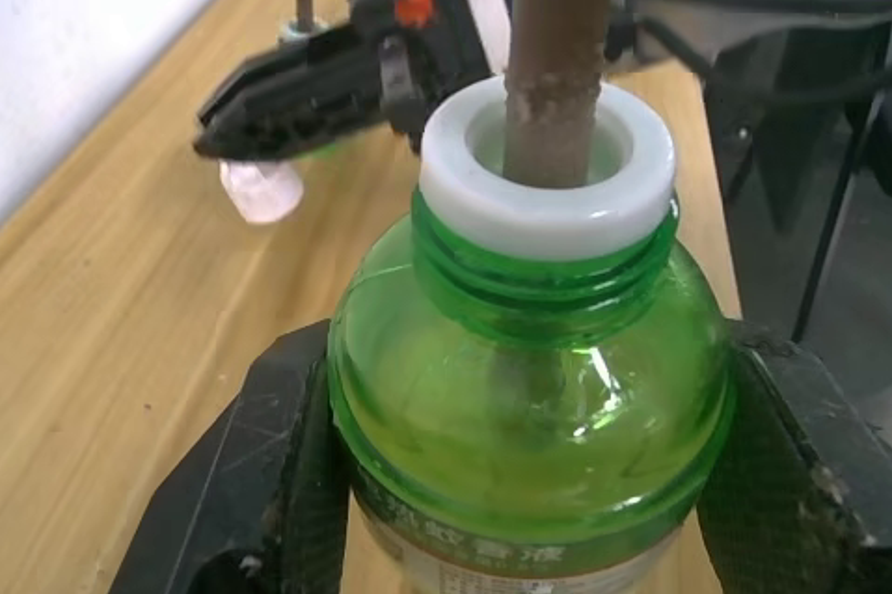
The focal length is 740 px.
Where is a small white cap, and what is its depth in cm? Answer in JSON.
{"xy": [265, 192], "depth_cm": 28.4}
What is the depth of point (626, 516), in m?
0.067
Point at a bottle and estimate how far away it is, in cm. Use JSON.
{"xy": [535, 397], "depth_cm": 6.6}
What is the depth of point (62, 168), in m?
0.304
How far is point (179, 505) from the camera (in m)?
0.063
